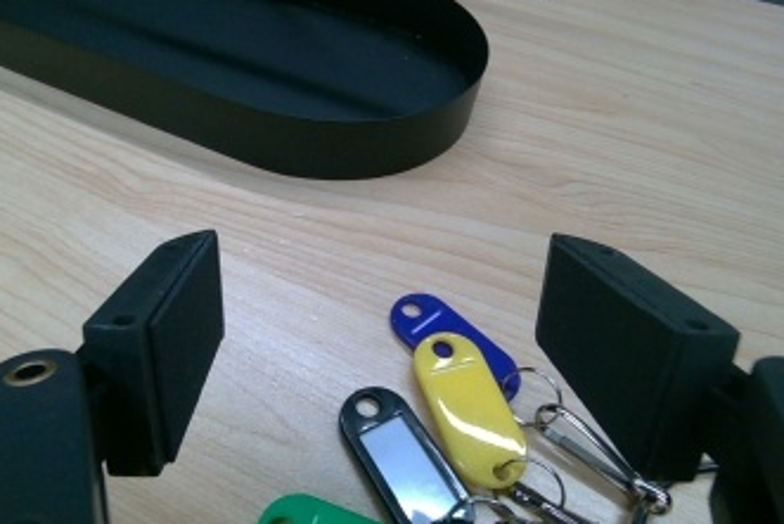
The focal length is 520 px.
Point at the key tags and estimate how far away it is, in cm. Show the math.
Position in the image: (453, 401)
Opposite edges: (430, 335), (507, 490)
Size in the image = √((507 - 430)² + (490 - 335)²) = 173 px
Real size ≈ 4.8 cm
Distance = focal length · real size / size in the image = 520 · 4.8 / 173 = 14.4 cm
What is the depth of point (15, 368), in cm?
6.5
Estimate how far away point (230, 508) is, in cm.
13.1
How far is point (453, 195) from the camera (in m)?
0.218
